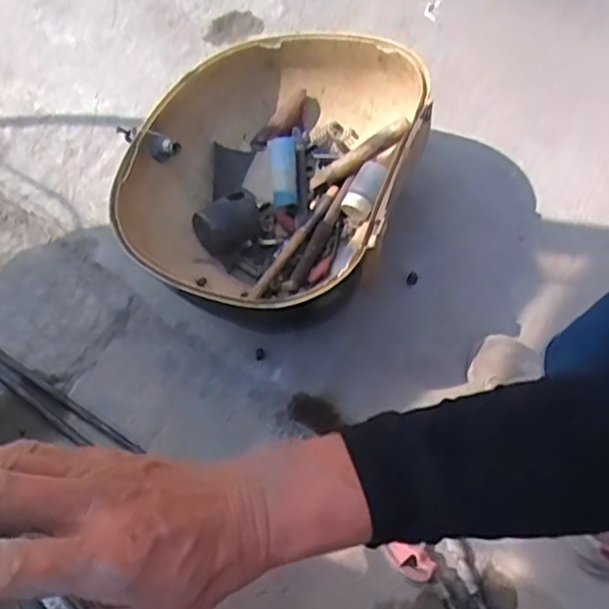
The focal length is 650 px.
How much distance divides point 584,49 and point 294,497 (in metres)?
0.895

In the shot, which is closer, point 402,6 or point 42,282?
point 42,282

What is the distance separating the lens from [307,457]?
1.126ft

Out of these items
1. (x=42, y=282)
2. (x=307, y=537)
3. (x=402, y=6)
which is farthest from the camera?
(x=402, y=6)

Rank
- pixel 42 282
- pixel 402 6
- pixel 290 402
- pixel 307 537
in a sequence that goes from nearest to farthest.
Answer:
pixel 307 537 < pixel 290 402 < pixel 42 282 < pixel 402 6

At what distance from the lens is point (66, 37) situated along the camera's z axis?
1.061 meters

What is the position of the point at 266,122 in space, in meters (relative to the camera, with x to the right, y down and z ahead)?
(-0.054, -0.258, 0.914)

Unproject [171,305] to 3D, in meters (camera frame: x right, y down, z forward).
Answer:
(-0.173, 0.002, 0.838)

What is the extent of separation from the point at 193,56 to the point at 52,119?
0.248 m

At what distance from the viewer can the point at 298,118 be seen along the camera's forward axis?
92.3 cm

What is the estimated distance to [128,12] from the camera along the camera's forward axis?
1.078m

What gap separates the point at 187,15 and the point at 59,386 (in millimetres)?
661

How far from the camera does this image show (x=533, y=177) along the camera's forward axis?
927 millimetres

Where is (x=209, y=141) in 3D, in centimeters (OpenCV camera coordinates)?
(-13.0, -22.3, 88.1)

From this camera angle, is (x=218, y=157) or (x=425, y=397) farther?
(x=218, y=157)

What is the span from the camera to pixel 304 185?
900mm

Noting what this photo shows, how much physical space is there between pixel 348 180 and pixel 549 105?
307 millimetres

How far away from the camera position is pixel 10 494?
25.8 cm

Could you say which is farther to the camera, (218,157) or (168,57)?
(168,57)

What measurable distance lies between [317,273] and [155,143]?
26.1cm

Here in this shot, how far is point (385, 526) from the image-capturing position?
0.335 m

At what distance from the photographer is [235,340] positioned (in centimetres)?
80.9

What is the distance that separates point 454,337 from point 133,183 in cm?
43.8
